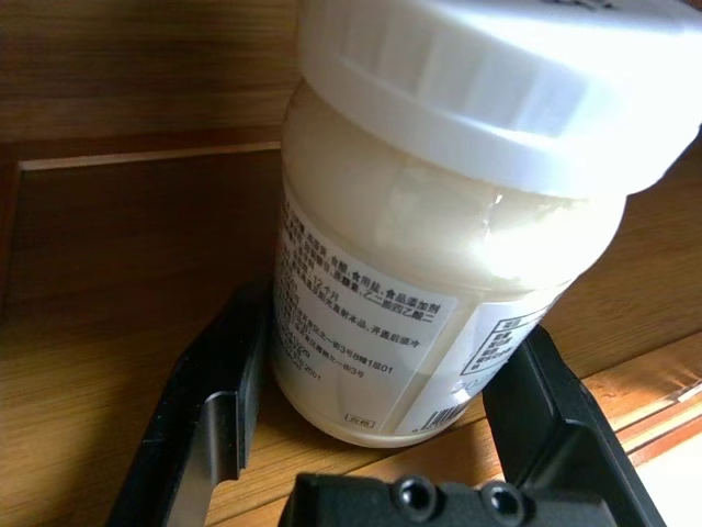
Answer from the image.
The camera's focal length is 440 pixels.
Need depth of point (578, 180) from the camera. 5.1 centimeters
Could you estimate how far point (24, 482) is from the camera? 8.4 centimeters
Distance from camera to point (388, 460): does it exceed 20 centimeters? no
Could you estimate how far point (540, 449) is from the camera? 7.6 centimeters
